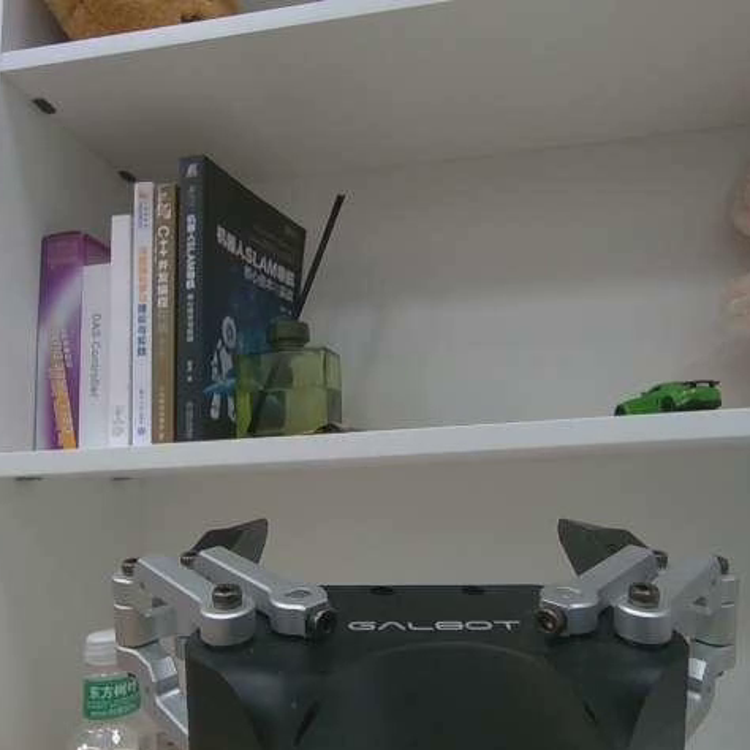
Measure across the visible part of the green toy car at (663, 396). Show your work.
Physical size ≈ 6.0 cm
Edges: (631, 399), (721, 393)
Apparent size = √((721 − 631)² + (399 − 393)²) = 90 px
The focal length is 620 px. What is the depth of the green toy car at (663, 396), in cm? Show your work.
Depth = focal length × physical size ÷ apparent size = 620 × 6.0 ÷ 90 = 41.3 cm
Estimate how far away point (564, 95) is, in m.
0.591
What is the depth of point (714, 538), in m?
0.602
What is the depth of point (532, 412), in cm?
65.0
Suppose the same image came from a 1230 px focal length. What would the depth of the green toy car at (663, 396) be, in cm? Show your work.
Depth = focal length × physical size ÷ apparent size = 1230 × 6.0 ÷ 90 = 82.0 cm
